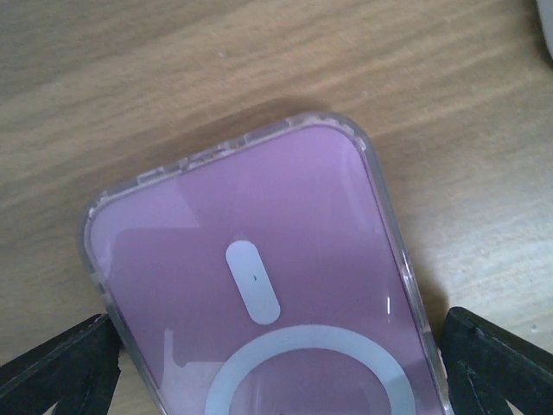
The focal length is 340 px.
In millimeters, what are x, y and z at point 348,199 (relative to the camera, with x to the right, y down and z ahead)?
(16, -3, 75)

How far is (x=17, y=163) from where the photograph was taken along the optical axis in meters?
0.084

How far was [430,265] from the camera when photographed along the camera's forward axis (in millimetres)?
90

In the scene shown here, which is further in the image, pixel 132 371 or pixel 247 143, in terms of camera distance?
pixel 132 371

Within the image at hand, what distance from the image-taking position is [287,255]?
0.077m

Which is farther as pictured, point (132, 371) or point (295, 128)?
point (132, 371)

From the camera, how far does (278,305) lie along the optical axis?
3.13 inches

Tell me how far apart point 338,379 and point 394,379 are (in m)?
0.014

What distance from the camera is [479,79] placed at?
0.081m

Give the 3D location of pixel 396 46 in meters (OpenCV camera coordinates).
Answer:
(0.029, -0.039, 0.079)

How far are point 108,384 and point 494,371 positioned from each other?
0.289ft

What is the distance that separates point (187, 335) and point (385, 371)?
5.0 centimetres

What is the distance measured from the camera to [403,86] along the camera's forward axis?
81 millimetres

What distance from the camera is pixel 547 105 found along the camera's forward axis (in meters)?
0.082

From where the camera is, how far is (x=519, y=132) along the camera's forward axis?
0.083 m

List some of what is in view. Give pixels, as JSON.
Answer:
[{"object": "clear plastic case", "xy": [381, 190]}]
